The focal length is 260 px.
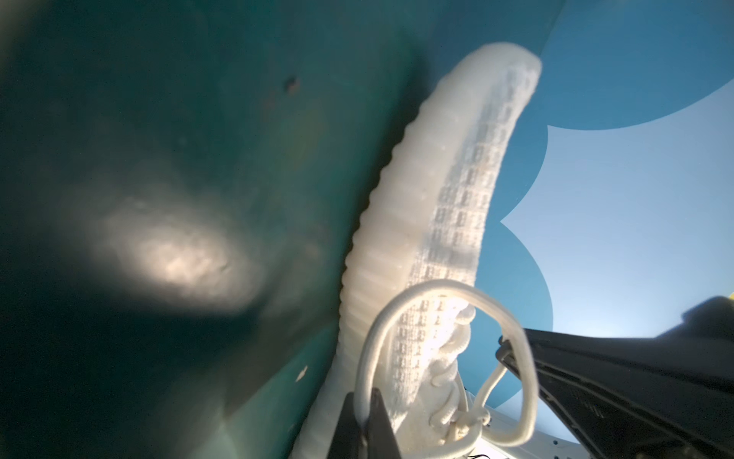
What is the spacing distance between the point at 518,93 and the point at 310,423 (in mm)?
158

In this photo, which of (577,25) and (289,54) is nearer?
(289,54)

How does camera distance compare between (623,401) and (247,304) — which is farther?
(623,401)

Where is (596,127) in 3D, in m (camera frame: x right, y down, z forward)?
(0.464, -0.220, 0.509)

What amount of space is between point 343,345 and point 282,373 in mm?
33

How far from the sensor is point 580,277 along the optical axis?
0.603 metres

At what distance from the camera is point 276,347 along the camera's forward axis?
82 mm

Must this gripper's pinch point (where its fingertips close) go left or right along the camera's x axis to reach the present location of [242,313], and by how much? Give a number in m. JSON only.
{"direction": "left", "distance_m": 0.028}

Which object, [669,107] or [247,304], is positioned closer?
[247,304]

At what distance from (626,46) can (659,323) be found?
0.532 meters

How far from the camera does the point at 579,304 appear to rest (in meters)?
0.621

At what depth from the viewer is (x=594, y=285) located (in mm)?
595

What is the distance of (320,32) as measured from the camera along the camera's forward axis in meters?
0.045

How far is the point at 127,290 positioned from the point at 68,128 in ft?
0.070

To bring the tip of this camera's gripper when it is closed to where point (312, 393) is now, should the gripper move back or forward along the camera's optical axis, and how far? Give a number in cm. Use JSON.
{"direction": "forward", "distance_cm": 3.9}

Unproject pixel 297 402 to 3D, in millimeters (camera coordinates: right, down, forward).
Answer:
(-30, 68, 120)

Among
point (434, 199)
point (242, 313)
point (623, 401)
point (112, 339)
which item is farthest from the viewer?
point (623, 401)

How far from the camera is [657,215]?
51.3cm

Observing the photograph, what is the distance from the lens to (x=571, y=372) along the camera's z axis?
11.1 centimetres

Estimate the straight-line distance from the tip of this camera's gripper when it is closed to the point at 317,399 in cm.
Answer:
5.3

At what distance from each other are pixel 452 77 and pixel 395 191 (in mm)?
37

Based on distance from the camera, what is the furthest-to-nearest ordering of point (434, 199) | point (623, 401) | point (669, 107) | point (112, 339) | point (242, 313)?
point (669, 107) → point (623, 401) → point (434, 199) → point (242, 313) → point (112, 339)

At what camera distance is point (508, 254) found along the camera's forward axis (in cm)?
65.4

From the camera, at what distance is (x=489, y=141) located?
8.1 centimetres

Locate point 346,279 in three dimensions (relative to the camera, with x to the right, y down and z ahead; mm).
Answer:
(-6, 12, 98)

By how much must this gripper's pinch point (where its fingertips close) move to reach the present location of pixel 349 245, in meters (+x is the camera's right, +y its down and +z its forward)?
(-0.004, -0.051, 0.002)
